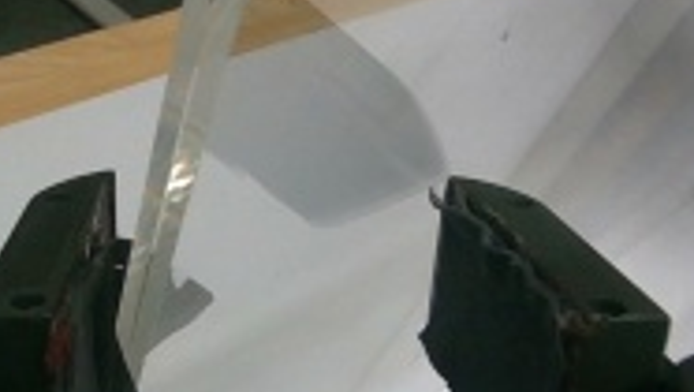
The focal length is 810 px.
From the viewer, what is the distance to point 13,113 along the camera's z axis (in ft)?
1.216

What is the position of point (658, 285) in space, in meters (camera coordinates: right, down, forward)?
(0.115, 0.034, 0.329)

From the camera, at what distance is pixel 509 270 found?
89mm

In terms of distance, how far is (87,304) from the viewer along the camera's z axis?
0.083m

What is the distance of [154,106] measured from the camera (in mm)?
365

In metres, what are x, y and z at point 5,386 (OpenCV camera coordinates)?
(-0.032, 0.018, 0.071)

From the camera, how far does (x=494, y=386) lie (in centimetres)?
9.2

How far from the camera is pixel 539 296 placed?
3.26 inches

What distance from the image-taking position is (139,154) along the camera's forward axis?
335mm

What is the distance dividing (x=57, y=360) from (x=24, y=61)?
37.8 cm

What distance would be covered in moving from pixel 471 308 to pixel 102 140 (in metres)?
0.271

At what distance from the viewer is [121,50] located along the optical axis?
17.16 inches

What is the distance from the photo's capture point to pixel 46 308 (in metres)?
0.072

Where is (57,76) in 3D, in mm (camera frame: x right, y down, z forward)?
(-151, -63, 405)
